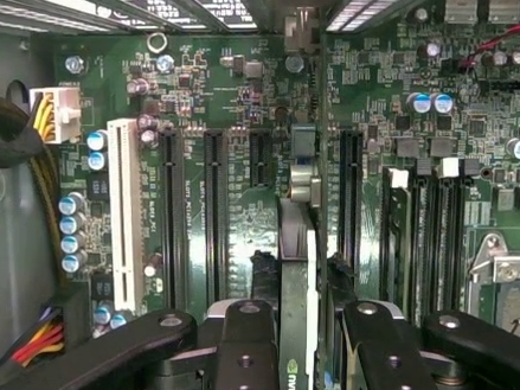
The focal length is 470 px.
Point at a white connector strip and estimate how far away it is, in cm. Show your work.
Pixel: (121, 129)
Opposite edges: (122, 118), (130, 310)
Span in the image = √((130 − 122)² + (310 − 118)²) = 192 px
Physical span ≈ 8.7 cm
Distance from the camera = focal length × physical span / span in the image = 470 × 8.7 / 192 = 21.3 cm
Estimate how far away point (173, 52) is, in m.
0.210
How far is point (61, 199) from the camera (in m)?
0.217
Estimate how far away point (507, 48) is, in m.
0.203
